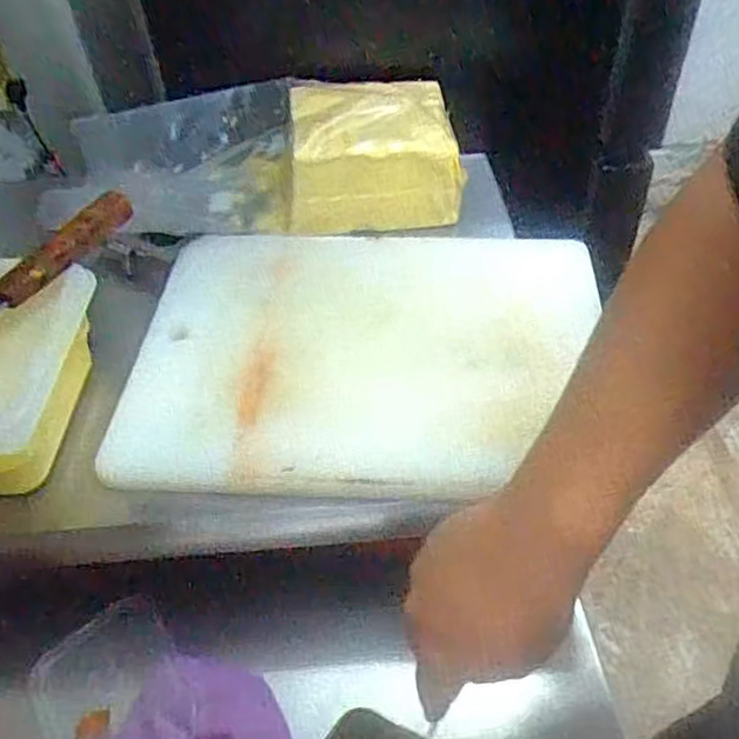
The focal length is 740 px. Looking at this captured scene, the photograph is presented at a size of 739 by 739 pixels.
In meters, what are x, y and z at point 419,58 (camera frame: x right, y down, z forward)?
(0.054, -0.337, 0.801)

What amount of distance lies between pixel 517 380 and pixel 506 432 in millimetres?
58

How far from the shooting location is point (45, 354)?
54.2cm

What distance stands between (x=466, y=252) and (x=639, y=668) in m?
0.961

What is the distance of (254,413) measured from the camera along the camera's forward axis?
578 mm

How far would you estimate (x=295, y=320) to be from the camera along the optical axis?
0.647 meters

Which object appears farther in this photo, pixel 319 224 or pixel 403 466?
pixel 319 224

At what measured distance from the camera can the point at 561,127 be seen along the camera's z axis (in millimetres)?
854

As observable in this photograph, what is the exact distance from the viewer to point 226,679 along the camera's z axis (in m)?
0.546

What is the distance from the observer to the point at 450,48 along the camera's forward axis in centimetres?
75.8

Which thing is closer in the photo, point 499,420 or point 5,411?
point 5,411

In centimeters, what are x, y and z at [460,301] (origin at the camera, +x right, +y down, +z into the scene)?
(8.2, -6.1, 66.1)

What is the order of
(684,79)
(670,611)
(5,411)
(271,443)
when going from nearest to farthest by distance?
(5,411)
(271,443)
(684,79)
(670,611)

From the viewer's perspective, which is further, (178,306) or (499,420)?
(178,306)

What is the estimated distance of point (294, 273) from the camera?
27.25 inches

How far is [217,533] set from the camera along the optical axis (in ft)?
1.761

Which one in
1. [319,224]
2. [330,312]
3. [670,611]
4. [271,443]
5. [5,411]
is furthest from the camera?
[670,611]

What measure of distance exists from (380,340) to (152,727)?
1.123 ft

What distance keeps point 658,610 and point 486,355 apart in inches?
39.60

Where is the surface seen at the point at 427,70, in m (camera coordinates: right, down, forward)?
(0.063, -0.324, 0.798)

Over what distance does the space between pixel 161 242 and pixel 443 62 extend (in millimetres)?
349

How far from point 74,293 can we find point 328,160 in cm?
26.8

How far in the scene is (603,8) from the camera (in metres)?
0.734
